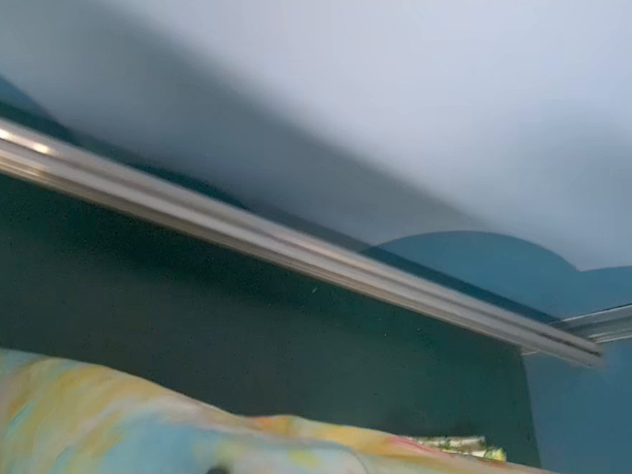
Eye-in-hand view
[request] depth from camera for pixel (170, 277)
Reply in plain English.
[reply] The depth of pixel (170, 277) is 50.8 centimeters.
[request] How far does the camera sit from pixel (440, 368)? Reply in plain English.
[reply] Seen from the camera, pixel (440, 368) lies at a depth of 74.4 centimeters.
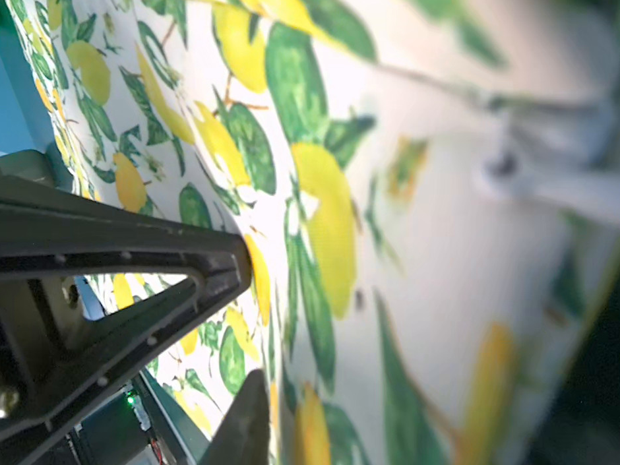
[request] depth from camera for pixel (339, 427)
Reply in plain English.
[reply] The depth of pixel (339, 427) is 8.6 centimeters.
[request] How far does the camera sit from pixel (216, 342)? Reply in plain English.
[reply] Seen from the camera, pixel (216, 342) lies at a depth of 17.2 centimeters.
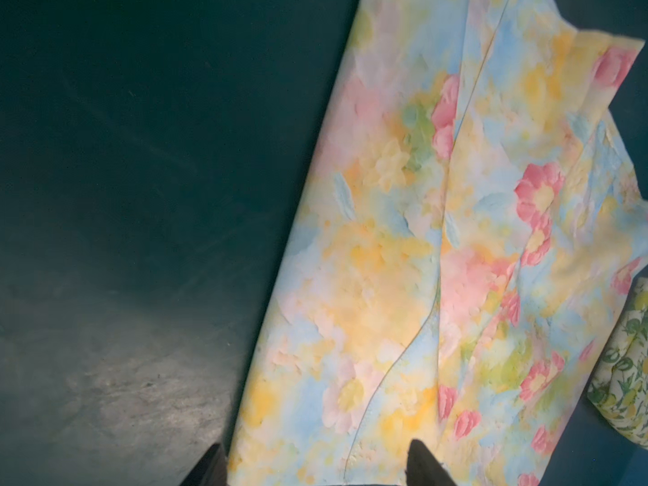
[request] depth from camera for pixel (204, 262)
Reply in plain English.
[reply] The depth of pixel (204, 262) is 15.5 centimeters.
[request] How far does the camera sit from pixel (130, 236)? Reply in plain English.
[reply] Seen from the camera, pixel (130, 236) lies at a depth of 13.8 centimeters.
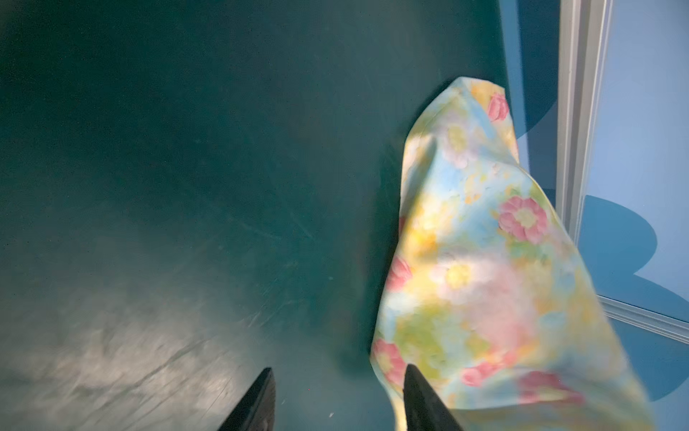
[request] depth from camera for pixel (375, 317)
Reply in plain English.
[reply] The depth of pixel (375, 317) is 26.1 centimeters.
[request] How far does the camera sit from pixel (224, 254)? Reply in plain English.
[reply] Seen from the camera, pixel (224, 254) lies at a depth of 14.4 centimeters.
